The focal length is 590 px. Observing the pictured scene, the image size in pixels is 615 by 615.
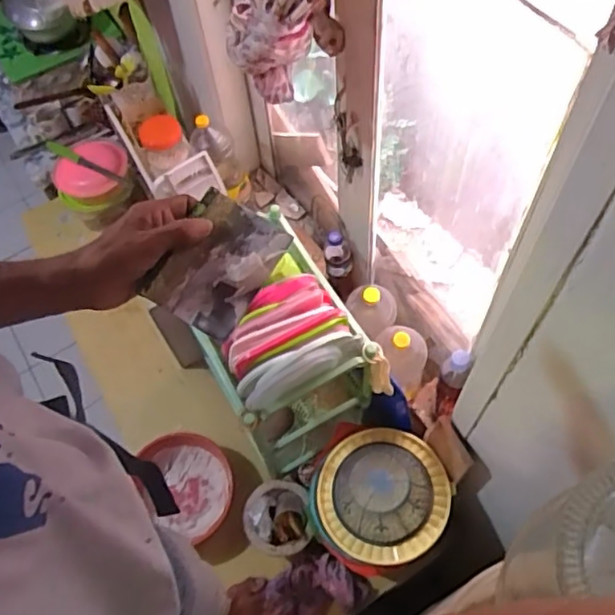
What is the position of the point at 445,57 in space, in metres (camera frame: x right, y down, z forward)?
(0.176, -0.321, 0.760)

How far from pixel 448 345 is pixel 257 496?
53.6 cm

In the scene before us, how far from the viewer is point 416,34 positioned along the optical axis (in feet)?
2.564

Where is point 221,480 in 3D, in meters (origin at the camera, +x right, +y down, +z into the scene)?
(-0.212, 0.430, 1.474)

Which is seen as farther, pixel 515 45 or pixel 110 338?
pixel 110 338

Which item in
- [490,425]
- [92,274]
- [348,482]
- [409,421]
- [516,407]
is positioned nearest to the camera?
[92,274]

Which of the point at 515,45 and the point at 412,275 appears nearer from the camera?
the point at 515,45

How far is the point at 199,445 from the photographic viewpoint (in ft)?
4.789

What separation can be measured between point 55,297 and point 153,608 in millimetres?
263

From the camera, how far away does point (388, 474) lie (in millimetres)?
1114

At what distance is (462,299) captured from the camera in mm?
2116

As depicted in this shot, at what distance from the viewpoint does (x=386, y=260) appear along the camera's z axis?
4.430ft

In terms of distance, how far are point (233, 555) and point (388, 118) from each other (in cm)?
151.3

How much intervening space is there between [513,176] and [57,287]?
0.552 metres

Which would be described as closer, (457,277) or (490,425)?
(490,425)

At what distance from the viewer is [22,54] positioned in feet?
7.068

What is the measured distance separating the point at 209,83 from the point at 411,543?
1.134 metres

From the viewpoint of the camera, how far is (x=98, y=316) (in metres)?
1.675

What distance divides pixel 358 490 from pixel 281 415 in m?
0.224

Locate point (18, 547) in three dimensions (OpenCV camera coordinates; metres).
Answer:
(-0.144, 0.120, 0.296)

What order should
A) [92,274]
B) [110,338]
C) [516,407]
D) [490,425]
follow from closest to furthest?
[92,274], [516,407], [490,425], [110,338]

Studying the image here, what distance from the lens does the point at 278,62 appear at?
869 millimetres

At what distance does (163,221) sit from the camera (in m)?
0.509
